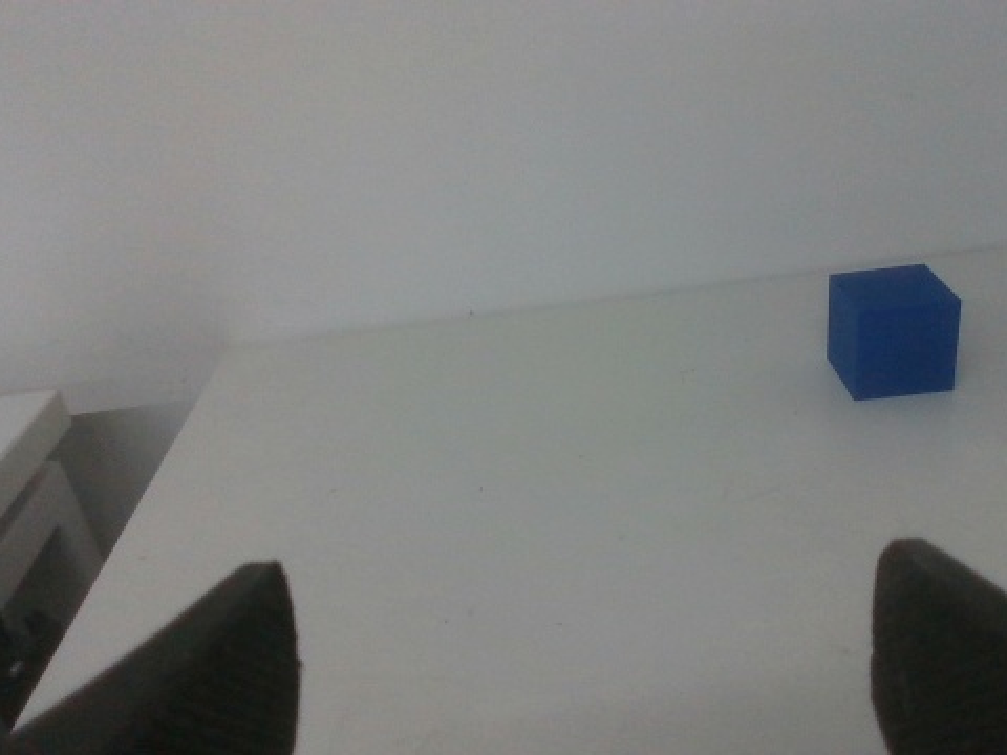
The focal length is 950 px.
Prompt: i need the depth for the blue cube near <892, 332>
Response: Somewhere near 47.6 cm.

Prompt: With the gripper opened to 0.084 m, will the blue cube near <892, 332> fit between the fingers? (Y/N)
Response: Y

